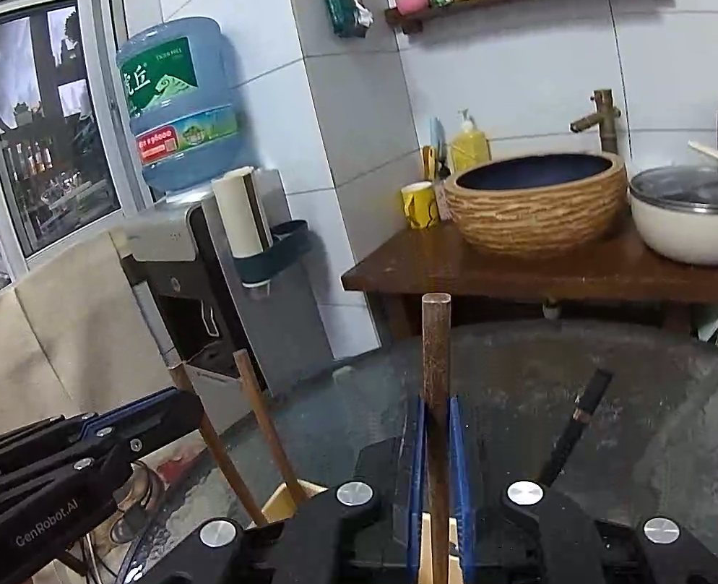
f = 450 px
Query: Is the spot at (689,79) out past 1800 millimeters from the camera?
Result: No
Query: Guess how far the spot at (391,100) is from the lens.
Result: Roughly 1118 millimeters.
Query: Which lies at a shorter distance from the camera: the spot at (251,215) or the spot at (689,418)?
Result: The spot at (689,418).
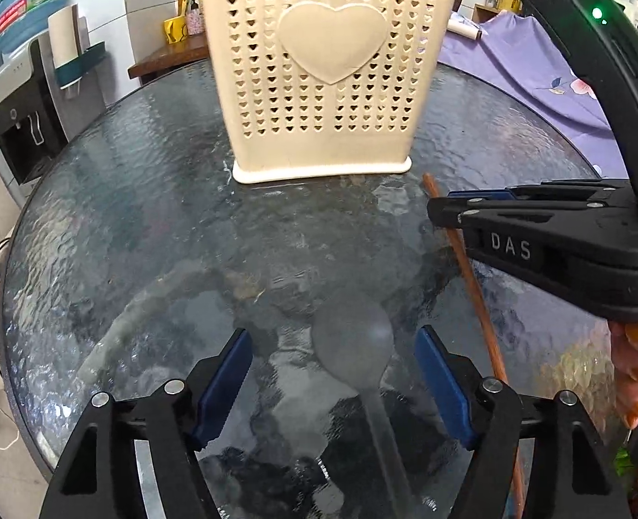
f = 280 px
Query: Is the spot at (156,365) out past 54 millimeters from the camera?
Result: Yes
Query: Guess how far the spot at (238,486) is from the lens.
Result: Roughly 88 millimeters.
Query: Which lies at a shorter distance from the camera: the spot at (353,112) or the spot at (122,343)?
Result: The spot at (122,343).
